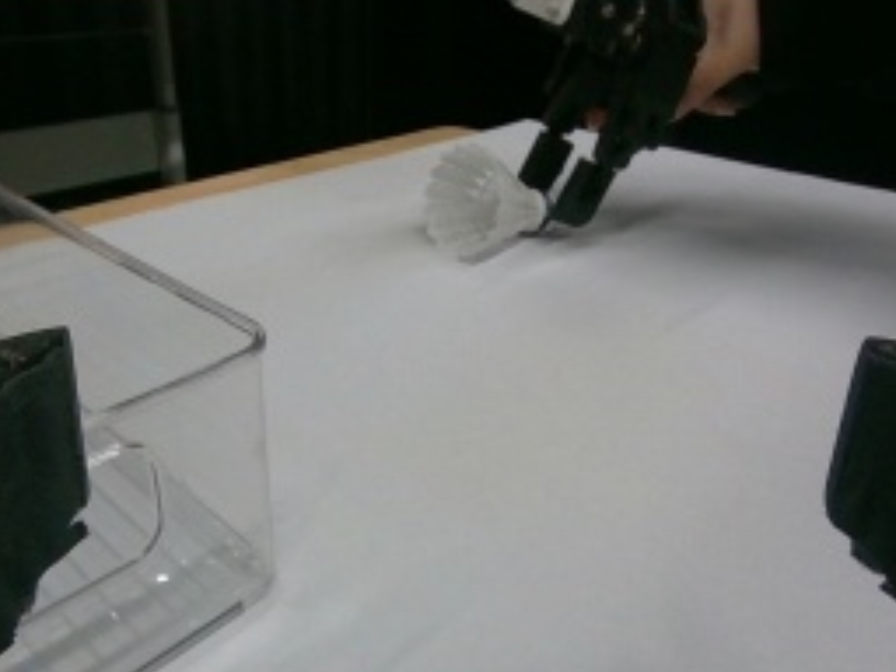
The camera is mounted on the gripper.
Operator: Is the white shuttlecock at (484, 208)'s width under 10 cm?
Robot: Yes.
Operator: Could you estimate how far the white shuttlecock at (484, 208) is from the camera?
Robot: It's about 17.3 in away.
